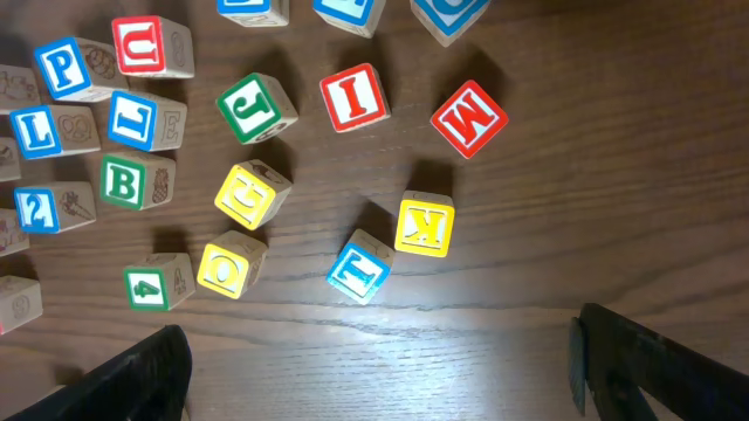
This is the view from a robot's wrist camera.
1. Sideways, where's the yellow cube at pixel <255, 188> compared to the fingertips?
About 6.8 cm left.
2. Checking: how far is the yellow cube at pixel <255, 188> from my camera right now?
Maybe 22.3 cm.
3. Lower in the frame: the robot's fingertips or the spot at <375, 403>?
The spot at <375, 403> is lower in the frame.
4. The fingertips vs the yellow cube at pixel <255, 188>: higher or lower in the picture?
The fingertips are lower in the picture.
